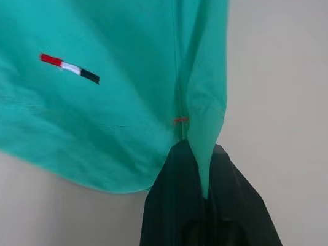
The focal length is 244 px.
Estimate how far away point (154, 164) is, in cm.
10.0
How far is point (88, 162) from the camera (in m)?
0.108
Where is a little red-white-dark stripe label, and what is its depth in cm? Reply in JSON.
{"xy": [69, 68], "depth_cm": 11.9}
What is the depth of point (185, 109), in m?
0.102
